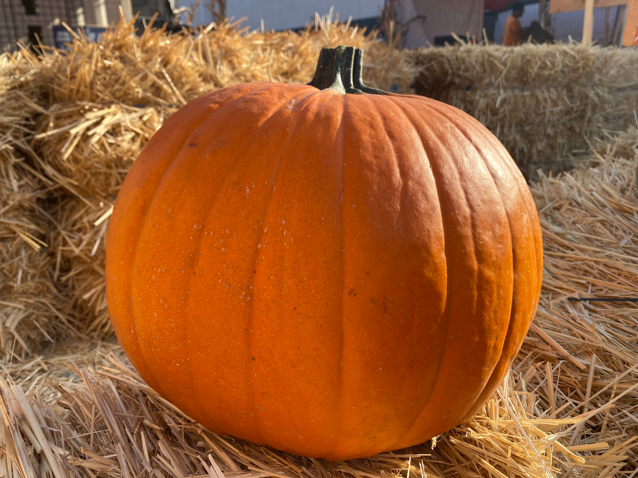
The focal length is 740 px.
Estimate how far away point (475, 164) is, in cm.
51.1
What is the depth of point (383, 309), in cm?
46.7
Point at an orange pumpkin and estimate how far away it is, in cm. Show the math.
Location: (323, 263)
Opposite edges: (109, 250), (540, 276)
Apparent size = sqrt((540 - 109)^2 + (276 - 250)^2) = 432 px
Physical size ≈ 28.5 cm
Distance from the camera = focal length * physical size / apparent size = 740 * 28.5 / 432 = 48.8 cm
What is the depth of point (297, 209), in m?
0.472
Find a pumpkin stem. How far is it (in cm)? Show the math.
Location: (341, 71)
Opposite edges: (317, 60), (389, 93)
Apparent size = sqrt((389 - 317)^2 + (93 - 60)^2) = 79 px
Physical size ≈ 6.1 cm
Distance from the camera = focal length * physical size / apparent size = 740 * 6.1 / 79 = 57.1 cm
